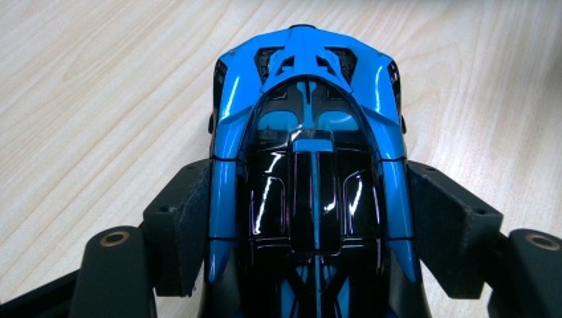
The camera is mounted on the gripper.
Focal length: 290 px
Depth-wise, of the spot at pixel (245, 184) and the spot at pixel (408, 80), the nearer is the spot at pixel (245, 184).
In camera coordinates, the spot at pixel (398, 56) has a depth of 7 inches.
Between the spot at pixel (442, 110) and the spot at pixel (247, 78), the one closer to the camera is the spot at pixel (247, 78).
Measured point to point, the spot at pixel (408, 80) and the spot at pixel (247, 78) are 4 inches apart.
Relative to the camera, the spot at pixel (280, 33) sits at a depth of 4 inches.
